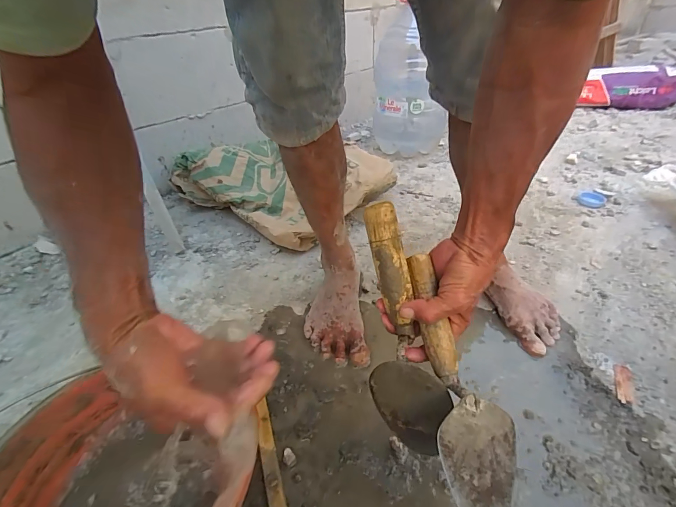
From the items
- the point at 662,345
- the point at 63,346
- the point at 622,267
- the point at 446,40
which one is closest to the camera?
the point at 446,40

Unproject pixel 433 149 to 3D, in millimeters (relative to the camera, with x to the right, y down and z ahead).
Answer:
(329, -359, 1200)

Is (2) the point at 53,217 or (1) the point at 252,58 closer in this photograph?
(2) the point at 53,217

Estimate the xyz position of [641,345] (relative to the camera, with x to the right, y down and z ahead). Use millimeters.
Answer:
(491, 149, 564)

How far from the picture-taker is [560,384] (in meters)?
0.52

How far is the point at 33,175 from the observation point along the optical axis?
0.892 feet

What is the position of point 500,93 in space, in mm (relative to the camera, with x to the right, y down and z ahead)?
(141, -139, 303)

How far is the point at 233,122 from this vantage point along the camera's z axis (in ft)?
3.73

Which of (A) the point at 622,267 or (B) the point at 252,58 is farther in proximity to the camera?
(A) the point at 622,267

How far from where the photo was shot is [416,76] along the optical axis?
1.23 metres

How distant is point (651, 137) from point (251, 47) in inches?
58.21

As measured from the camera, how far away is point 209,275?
77.1cm

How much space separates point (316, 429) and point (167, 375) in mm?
264

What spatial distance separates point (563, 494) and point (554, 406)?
0.12 meters

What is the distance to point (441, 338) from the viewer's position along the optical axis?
35.8cm

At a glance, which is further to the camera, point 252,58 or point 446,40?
point 446,40

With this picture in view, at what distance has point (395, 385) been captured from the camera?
36.6 cm

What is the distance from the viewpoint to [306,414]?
1.623 ft

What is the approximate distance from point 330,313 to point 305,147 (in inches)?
11.11

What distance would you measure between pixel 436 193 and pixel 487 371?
588mm

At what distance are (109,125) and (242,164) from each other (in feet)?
2.10

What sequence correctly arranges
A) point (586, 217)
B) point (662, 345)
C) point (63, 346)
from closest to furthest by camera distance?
point (662, 345) < point (63, 346) < point (586, 217)

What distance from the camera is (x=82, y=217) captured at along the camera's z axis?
279mm
